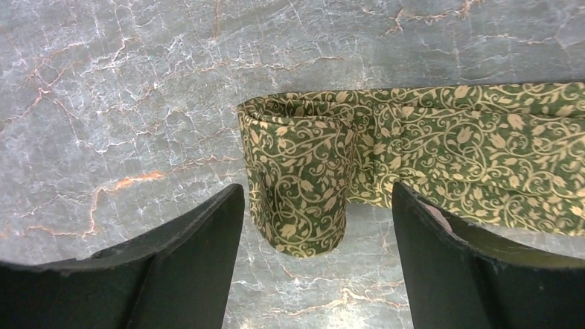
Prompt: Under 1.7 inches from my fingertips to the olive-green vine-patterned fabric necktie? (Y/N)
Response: N.

